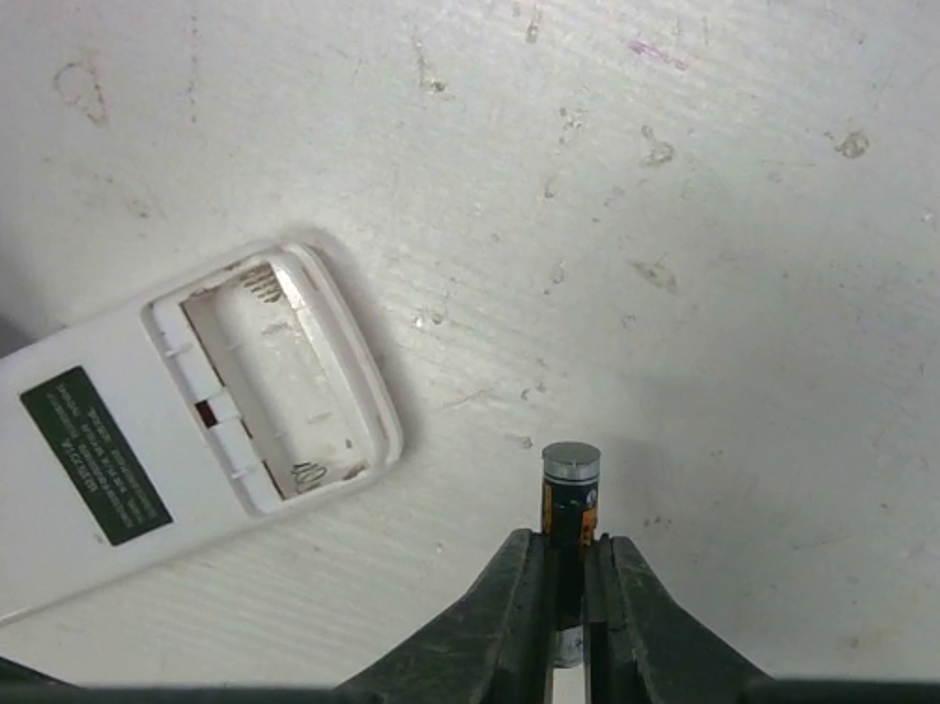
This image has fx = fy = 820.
Distance (the dark label at pixel (x=64, y=406), the slim dark battery at pixel (x=570, y=458))	10.9 cm
deeper object, the dark label vs the slim dark battery at pixel (x=570, y=458)	the dark label
est. length of the dark label	3.7 cm
